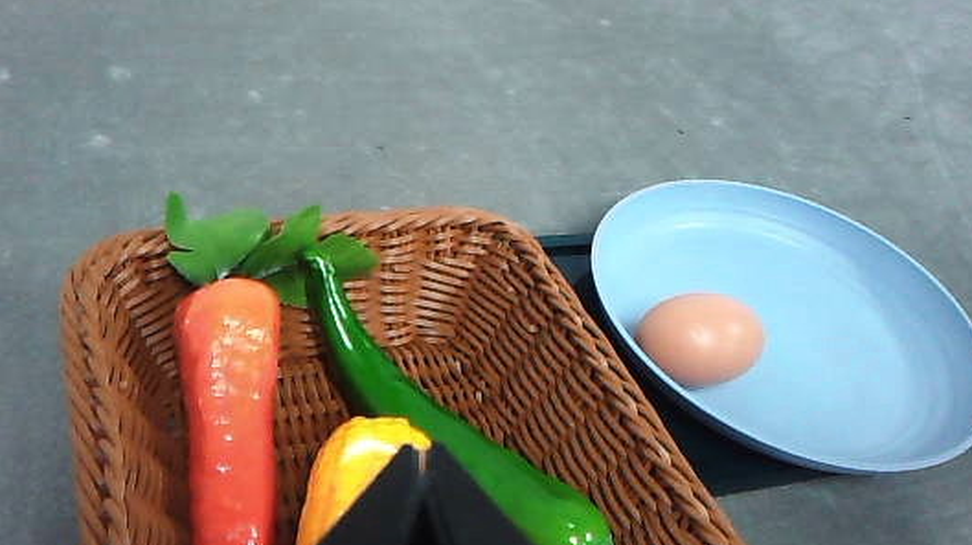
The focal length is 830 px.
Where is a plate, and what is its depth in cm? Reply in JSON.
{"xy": [873, 373], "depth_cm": 44.4}
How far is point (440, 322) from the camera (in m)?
0.389
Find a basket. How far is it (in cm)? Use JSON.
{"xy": [469, 301], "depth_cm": 38.3}
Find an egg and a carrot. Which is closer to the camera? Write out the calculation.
Egg: pixel (700, 336), depth ≈ 39.5 cm
Carrot: pixel (228, 320), depth ≈ 29.5 cm
Compare the depths: 29.5 < 39.5
Closer: carrot
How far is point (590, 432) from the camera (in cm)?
32.4
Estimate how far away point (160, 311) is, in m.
0.328
